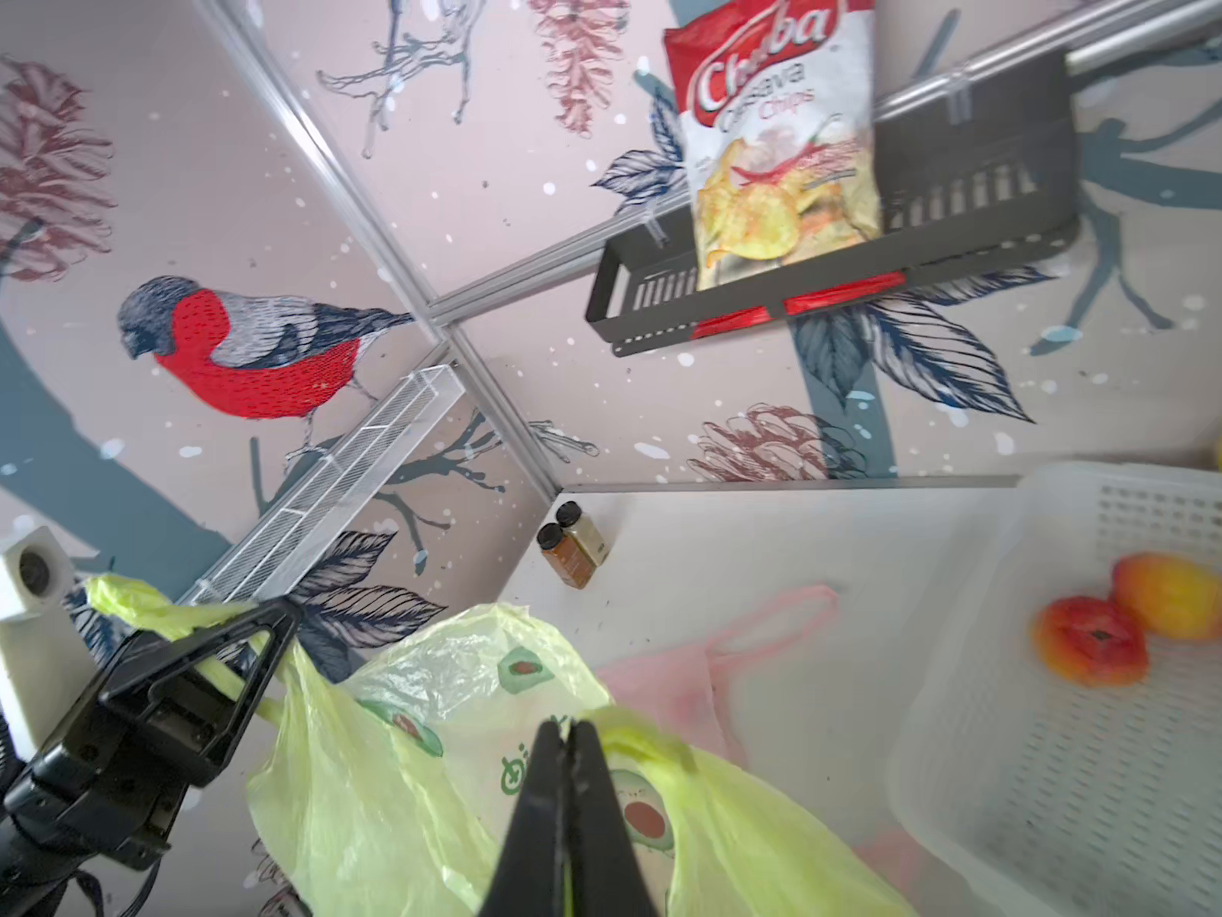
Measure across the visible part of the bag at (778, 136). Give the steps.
True size ≈ 16.2 cm
Edges: (684, 149), (871, 124)
Size in pixels = √((871 − 684)² + (149 − 124)²) = 189 px
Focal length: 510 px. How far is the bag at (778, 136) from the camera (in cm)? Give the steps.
Distance = focal length × true size ÷ size in pixels = 510 × 16.2 ÷ 189 = 43.7 cm
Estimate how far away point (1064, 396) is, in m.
0.56
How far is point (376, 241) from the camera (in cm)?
83.8
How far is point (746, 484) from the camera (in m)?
0.85
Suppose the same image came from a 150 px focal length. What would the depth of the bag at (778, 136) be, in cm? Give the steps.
Distance = focal length × true size ÷ size in pixels = 150 × 16.2 ÷ 189 = 12.9 cm
